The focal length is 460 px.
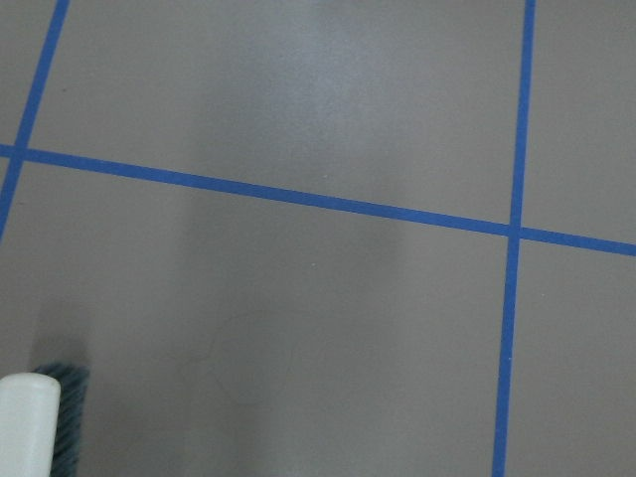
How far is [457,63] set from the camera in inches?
15.59

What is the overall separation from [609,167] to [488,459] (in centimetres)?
26.4

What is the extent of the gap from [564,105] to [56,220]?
42.8cm

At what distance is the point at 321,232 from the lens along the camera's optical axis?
363mm

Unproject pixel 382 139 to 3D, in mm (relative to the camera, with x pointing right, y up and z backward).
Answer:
(52, 80, -379)

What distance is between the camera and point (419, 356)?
356 mm

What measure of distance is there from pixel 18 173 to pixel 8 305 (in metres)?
0.099

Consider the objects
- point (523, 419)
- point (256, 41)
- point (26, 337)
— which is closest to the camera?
point (26, 337)

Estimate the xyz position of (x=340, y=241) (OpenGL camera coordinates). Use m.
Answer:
(0.017, -0.004, -0.363)

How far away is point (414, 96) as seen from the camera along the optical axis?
0.387 meters

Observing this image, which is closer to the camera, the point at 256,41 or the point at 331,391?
the point at 331,391

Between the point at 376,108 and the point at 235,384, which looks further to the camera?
the point at 376,108

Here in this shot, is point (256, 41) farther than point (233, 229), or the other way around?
point (256, 41)

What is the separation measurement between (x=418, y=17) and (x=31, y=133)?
1.086 feet

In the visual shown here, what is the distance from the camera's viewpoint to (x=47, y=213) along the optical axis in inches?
13.58

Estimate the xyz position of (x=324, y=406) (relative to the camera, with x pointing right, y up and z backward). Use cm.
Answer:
(0.4, -12.7, -34.3)

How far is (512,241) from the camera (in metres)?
0.377

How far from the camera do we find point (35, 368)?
0.328m

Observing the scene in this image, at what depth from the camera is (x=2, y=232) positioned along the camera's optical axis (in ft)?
1.116

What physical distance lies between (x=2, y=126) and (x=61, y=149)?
1.90 inches

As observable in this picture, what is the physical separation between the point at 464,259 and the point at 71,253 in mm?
304

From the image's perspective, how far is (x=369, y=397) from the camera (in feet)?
1.140

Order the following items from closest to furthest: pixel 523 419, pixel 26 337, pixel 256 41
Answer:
pixel 26 337 < pixel 523 419 < pixel 256 41
